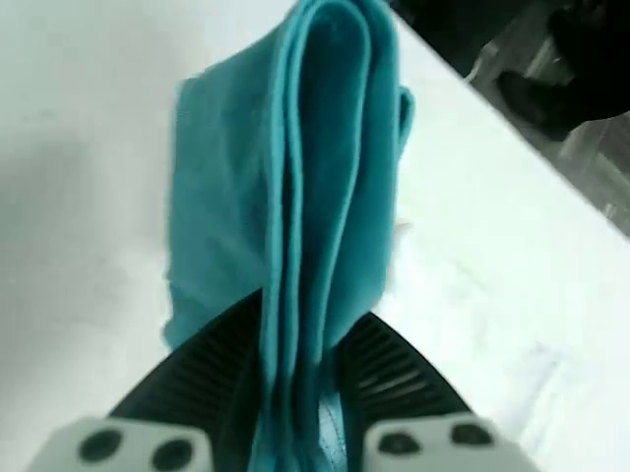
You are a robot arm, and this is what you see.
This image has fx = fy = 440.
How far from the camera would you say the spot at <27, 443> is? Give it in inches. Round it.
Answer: 10 inches
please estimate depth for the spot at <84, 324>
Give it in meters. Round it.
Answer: 0.28 meters
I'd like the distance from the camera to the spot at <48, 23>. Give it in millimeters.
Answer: 294 millimeters
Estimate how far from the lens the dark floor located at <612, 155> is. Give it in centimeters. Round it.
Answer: 139 centimeters
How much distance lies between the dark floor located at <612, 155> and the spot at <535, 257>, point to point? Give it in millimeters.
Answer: 1265 millimeters
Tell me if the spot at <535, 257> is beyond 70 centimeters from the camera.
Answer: nope
